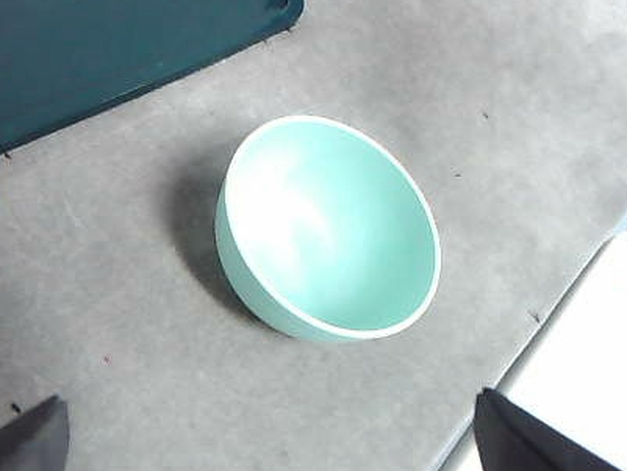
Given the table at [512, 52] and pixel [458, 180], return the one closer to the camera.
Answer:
pixel [458, 180]
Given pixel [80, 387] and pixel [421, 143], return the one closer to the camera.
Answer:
pixel [80, 387]
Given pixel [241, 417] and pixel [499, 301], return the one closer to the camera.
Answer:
pixel [241, 417]
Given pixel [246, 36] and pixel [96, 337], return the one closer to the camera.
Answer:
pixel [96, 337]
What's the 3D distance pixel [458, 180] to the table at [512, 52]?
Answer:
About 16.6 cm, straight-line.
